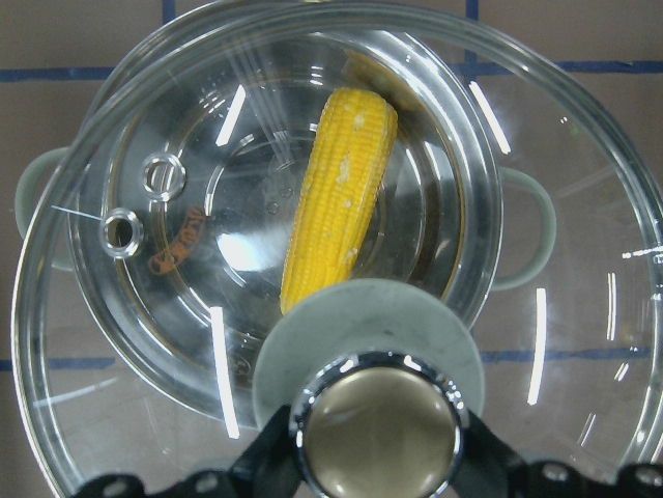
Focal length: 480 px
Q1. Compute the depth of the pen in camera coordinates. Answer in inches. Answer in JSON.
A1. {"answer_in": null}

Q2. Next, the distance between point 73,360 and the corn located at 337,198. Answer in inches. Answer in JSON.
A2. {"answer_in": 11}

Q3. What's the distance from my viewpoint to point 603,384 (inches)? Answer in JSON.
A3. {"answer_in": 16}

